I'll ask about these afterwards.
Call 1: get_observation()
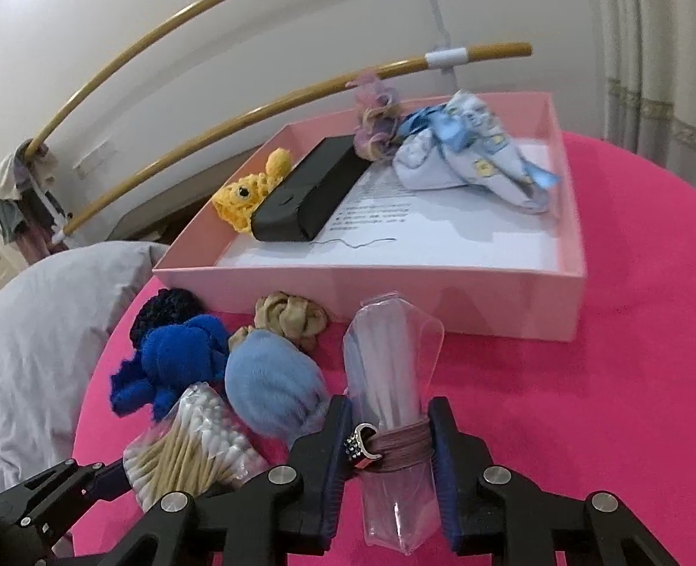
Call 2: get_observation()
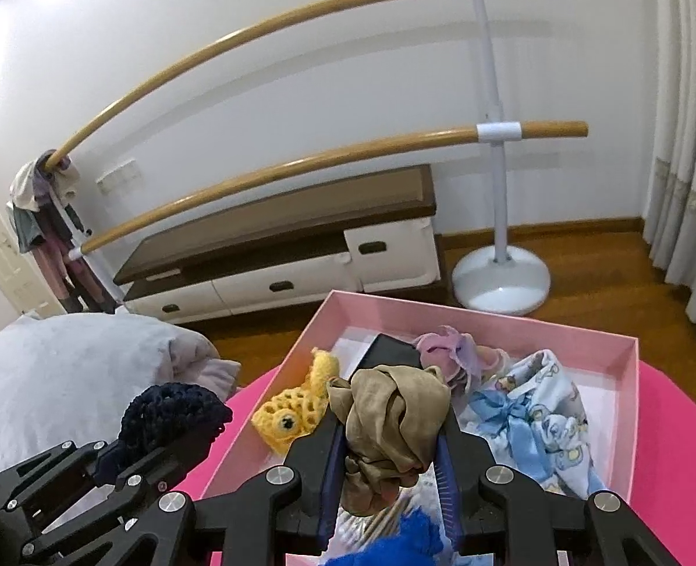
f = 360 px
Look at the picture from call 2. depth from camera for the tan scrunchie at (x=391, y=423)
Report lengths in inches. 4in
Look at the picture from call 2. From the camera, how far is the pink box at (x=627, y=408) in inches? 8in
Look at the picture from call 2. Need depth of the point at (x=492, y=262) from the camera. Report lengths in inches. 51in
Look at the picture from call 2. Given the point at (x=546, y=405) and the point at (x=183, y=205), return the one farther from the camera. the point at (x=183, y=205)
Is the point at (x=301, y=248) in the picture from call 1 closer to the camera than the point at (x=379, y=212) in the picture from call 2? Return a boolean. true
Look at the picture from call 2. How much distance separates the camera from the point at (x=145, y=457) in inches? 5in
